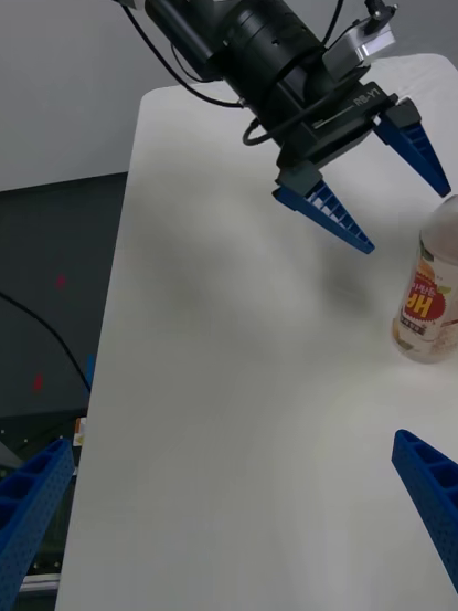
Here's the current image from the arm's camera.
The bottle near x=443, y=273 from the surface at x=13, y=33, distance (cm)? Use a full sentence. The estimated distance from the surface at x=13, y=33 to the bottle near x=443, y=273 is 171.0 cm.
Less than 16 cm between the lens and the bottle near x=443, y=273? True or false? false
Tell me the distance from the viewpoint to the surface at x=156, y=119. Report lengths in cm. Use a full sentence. The z-distance from the camera to the surface at x=156, y=119 is 74.5 cm.
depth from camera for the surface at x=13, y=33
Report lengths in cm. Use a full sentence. The surface at x=13, y=33 appears at a camera distance of 149.5 cm.
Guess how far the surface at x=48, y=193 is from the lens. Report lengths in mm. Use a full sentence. From the lens, the surface at x=48, y=193 is about 2025 mm away.
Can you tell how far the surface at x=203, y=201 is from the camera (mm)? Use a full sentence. The estimated depth of the surface at x=203, y=201 from the camera is 599 mm.
